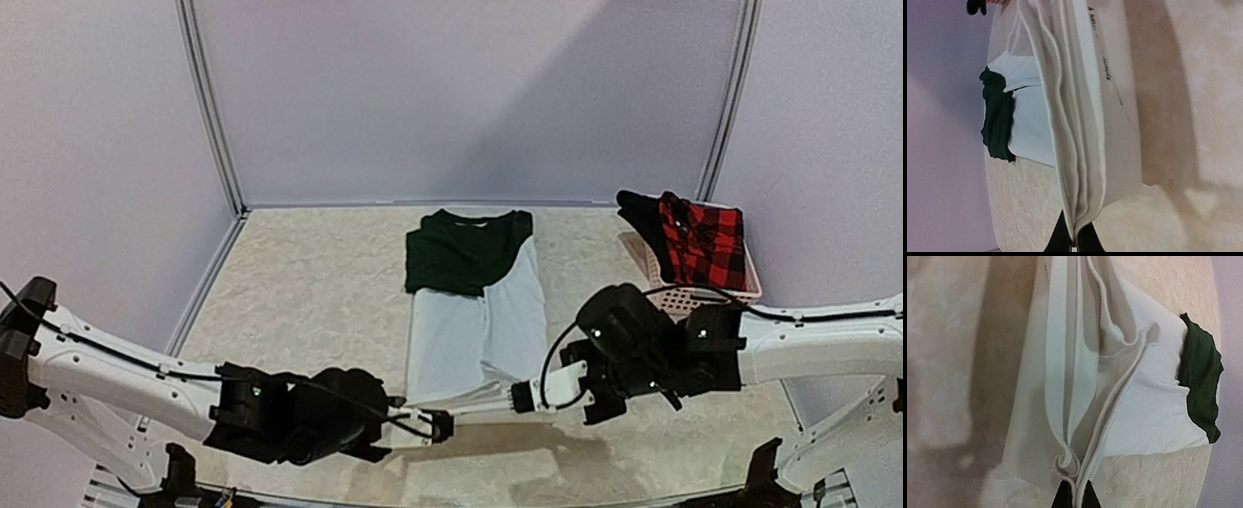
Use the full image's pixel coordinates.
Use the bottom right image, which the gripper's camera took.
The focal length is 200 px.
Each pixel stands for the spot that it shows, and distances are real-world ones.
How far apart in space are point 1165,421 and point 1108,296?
0.715ft

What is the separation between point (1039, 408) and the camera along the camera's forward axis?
0.464 feet

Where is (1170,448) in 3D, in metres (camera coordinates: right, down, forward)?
(0.160, 0.111, 0.302)

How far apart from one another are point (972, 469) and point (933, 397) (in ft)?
0.24

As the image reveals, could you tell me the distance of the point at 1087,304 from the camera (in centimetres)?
19.3

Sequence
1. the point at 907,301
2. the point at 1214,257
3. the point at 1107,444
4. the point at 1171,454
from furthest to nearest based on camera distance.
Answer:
the point at 1214,257
the point at 1171,454
the point at 1107,444
the point at 907,301

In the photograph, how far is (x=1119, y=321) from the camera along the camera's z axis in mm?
216

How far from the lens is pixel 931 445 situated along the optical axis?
0.439 feet

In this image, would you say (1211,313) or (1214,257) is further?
(1214,257)

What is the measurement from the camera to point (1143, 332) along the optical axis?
0.852 ft

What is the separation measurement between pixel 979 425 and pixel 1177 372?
310 mm

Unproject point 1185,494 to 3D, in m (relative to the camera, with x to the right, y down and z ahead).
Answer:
(0.276, 0.277, 0.393)

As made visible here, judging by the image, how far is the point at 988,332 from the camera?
0.530ft

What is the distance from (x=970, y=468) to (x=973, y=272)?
0.18 m

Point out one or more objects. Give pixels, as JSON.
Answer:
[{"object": "white cloth", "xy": [1078, 391]}]

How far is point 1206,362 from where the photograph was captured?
37.7 cm

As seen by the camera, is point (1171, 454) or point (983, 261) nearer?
point (983, 261)

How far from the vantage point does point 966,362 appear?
0.15 meters
